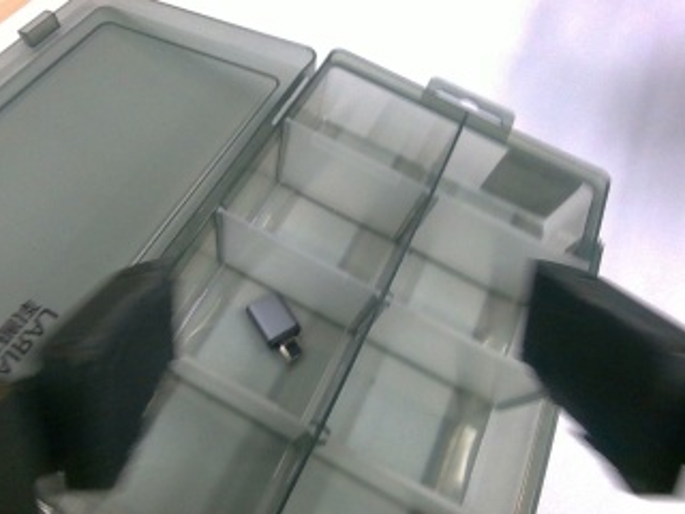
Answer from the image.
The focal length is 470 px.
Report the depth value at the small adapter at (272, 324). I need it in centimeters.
About 17.8 cm.
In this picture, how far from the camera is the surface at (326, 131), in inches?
About 9.3 in.
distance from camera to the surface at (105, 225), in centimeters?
About 18.8 cm.
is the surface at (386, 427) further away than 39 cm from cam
No.
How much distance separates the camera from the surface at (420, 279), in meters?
About 0.208 m.
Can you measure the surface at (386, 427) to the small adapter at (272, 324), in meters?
About 0.058 m.
